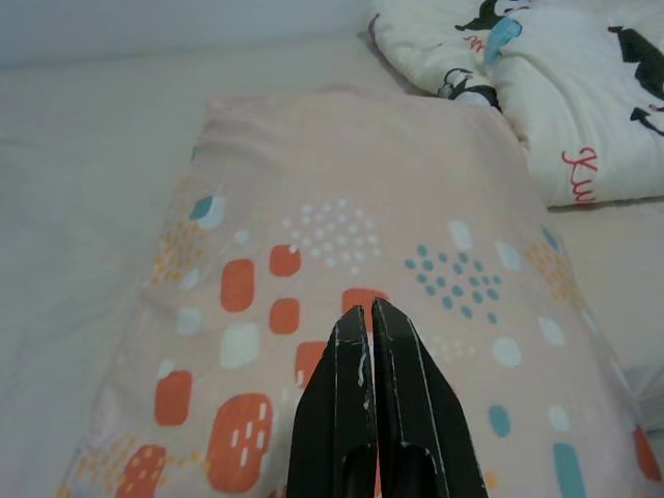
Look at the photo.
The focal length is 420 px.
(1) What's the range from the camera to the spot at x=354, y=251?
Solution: Around 29 centimetres.
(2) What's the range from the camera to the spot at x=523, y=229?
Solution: Around 33 centimetres.
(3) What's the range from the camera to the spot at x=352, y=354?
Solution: Around 9 centimetres.
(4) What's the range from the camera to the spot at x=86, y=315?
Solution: Around 44 centimetres.
